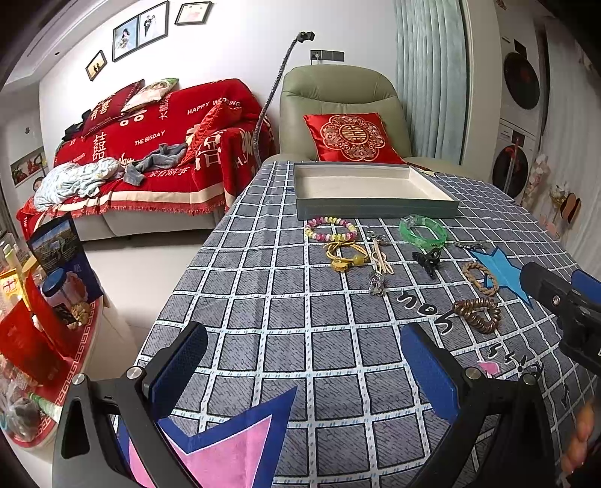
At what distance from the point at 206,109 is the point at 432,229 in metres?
1.606

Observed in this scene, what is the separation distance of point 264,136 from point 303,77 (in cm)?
47.5

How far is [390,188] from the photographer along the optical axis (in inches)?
17.84

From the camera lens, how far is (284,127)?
44.94 inches

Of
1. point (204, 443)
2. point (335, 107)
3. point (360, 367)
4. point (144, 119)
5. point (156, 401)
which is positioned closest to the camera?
point (156, 401)

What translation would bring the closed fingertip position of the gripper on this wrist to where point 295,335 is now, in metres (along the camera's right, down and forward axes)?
(-0.006, 0.033, 0.060)

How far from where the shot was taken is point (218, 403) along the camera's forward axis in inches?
5.47

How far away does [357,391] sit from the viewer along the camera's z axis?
146 millimetres

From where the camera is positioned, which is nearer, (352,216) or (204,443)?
(204,443)

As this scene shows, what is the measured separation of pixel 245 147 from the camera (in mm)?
1057

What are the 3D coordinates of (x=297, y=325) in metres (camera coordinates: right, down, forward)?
(-0.005, 0.061, 0.200)

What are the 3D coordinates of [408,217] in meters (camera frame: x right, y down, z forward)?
(0.161, -0.060, 0.324)

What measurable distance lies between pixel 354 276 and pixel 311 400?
14.2 cm

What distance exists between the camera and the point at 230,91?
1.241 meters

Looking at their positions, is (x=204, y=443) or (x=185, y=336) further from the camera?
(x=204, y=443)

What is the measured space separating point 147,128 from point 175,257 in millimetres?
1082

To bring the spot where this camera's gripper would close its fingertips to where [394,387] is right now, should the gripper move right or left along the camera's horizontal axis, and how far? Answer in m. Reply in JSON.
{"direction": "right", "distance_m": 0.069}

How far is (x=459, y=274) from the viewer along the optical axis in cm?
24.1

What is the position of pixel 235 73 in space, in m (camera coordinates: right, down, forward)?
(-0.521, -1.418, 1.320)

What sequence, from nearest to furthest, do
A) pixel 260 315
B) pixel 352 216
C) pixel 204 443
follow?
1. pixel 204 443
2. pixel 260 315
3. pixel 352 216

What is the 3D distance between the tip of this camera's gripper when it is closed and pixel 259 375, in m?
0.073

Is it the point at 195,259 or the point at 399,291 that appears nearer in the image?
the point at 399,291

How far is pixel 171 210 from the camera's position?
3.298ft

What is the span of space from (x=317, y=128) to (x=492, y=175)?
1395 mm

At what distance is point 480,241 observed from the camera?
0.297m

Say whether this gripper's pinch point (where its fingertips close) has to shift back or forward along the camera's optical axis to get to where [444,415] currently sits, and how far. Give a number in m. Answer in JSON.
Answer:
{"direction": "back", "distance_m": 0.075}

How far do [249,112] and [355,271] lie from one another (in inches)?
60.84
